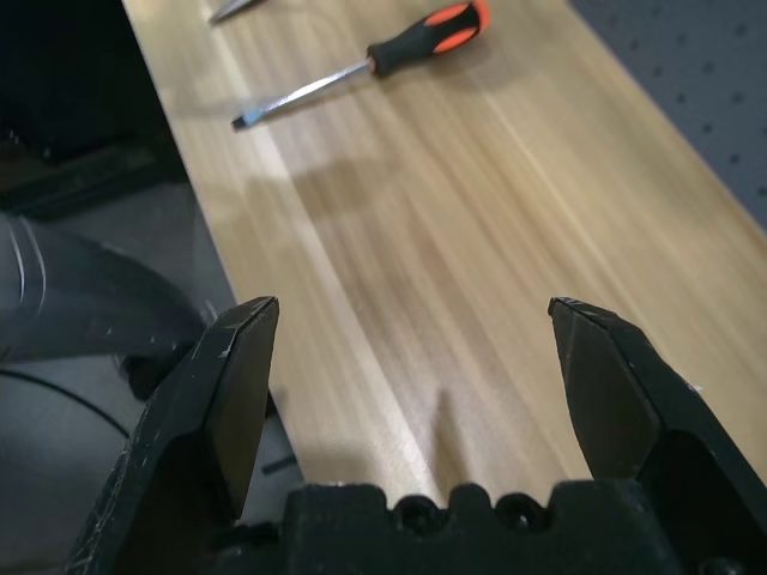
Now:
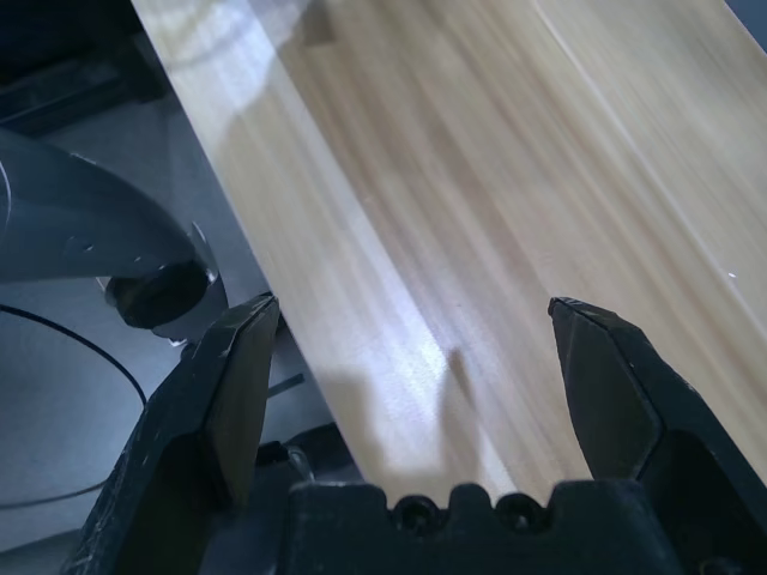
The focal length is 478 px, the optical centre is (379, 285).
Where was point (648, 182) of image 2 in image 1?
[618, 298]
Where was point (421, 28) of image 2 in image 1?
[415, 155]
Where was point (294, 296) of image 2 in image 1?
[288, 393]
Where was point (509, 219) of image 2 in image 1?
[489, 329]
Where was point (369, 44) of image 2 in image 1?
[370, 169]
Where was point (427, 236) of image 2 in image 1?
[412, 342]
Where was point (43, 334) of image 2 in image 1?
[56, 400]
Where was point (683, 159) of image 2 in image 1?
[650, 278]
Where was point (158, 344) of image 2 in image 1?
hidden
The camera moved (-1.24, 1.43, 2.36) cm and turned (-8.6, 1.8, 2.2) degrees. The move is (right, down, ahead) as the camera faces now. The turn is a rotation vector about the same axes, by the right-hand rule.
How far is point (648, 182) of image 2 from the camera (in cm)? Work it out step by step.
Match in image 1: (618, 298)
Lens distortion: small
Without the rotation = (618, 298) rotated by (8.6, -1.8, -2.2) degrees = (600, 217)
Parallax in x = 600 − 648 = -48 px
Pixels from centre = 600 − 379 = 221 px
Depth = (focal length × move right − pixels from centre × move ahead) / parallax = (478 × (-1.24) − 221 × 2.36) / (-48) = (-592.72 − 521.56) / (-48) = -1114.28 / (-48) = 23.2 cm
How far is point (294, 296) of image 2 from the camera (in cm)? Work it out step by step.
Match in image 1: (288, 393)
Lens distortion: small
Without the rotation = (288, 393) rotated by (8.6, -1.8, -2.2) degrees = (277, 324)
Parallax in y = 324 − 296 = 28 px
Pixels from centre = 324 − 285 = 39 px
Depth = (focal length × move down − pixels from centre × move ahead) / parallax = (478 × 1.43 − 39 × 2.36) / 28 = (683.54 − 92.04) / 28 = 591.5 / 28 = 21.1 cm
